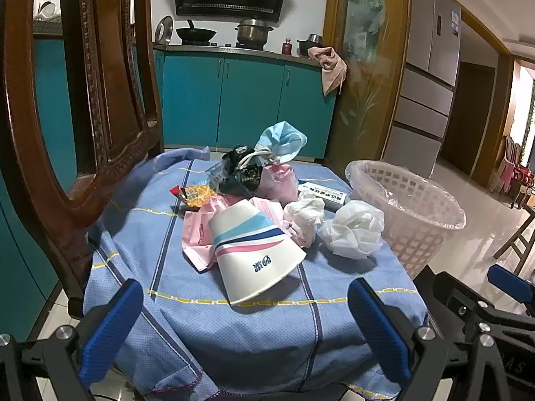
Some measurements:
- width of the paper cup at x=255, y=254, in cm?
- 7 centimeters.
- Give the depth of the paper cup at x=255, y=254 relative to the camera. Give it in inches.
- 9 inches.
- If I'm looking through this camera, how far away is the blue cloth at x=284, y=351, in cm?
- 21 centimeters.
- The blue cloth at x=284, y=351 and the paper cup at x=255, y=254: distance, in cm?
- 10 centimeters.
